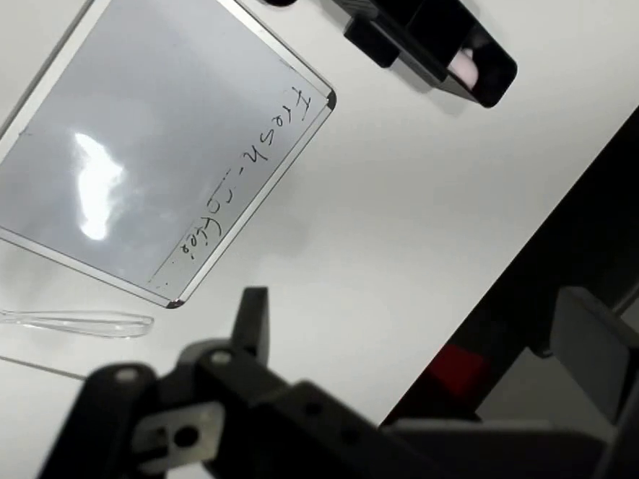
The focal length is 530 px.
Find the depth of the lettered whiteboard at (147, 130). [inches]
Depth: 22.9 inches.
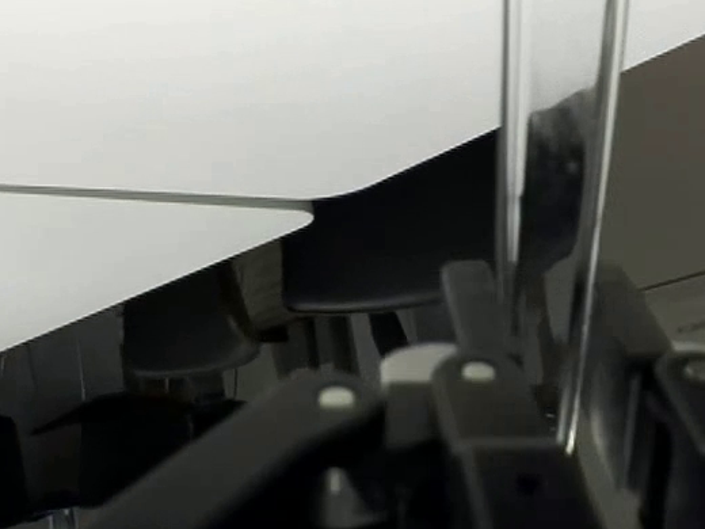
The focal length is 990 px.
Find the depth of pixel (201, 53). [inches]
Depth: 21.3 inches.
